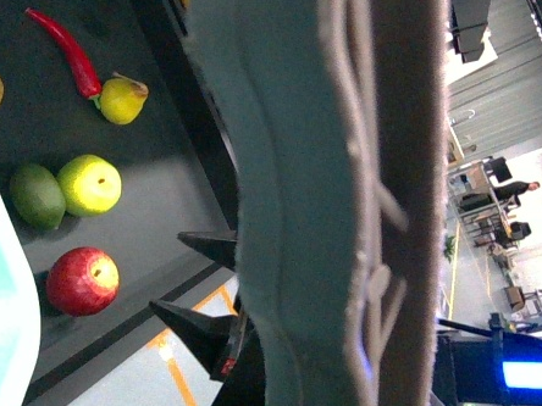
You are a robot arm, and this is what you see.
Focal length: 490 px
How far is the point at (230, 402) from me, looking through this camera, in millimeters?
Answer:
69 mm
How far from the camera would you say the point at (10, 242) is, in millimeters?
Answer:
214 mm
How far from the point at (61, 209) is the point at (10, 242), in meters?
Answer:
0.388 m
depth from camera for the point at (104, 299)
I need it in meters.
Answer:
0.561 m
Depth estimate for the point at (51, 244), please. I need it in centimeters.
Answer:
59.6 cm
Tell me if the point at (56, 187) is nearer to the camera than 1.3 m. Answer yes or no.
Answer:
yes
